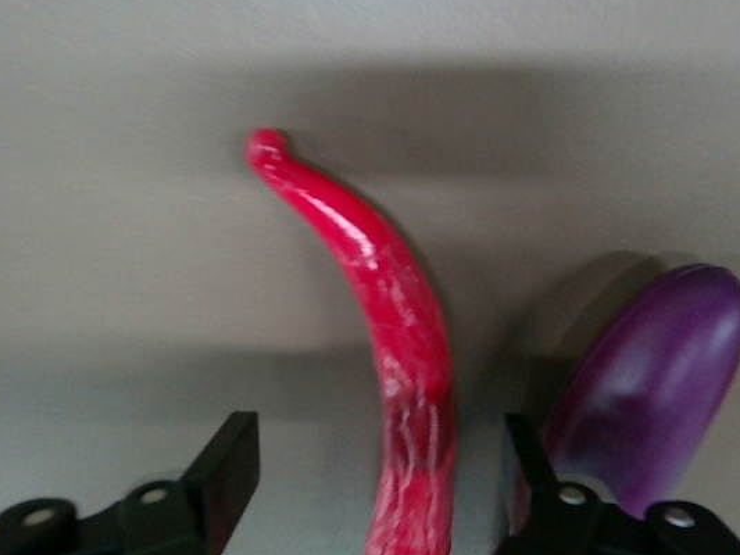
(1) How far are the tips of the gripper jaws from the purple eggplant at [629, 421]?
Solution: Approx. 73 mm
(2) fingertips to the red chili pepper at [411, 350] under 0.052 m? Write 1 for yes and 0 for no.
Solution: 1
